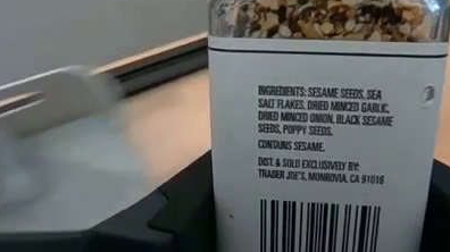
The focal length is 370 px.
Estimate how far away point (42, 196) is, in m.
0.24
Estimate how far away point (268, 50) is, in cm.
6.6
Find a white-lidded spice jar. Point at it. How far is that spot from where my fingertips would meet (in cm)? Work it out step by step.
Where the fingertips would meet: pixel (307, 164), depth ~ 11.0 cm
White-lidded spice jar: pixel (332, 13), depth ~ 6.4 cm
Ahead = object depth - fingertip depth = 6.4 - 11.0 = -4.6 cm
Right of the fingertips ~ 0.0 cm
Down from the fingertips ~ -3.4 cm
Straight-line distance = sqrt(ahead**2 + right**2 + down**2) = sqrt((-4.6)**2 + 0.0**2 + (-3.4)**2) = 5.7 cm
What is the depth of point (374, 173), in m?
0.07
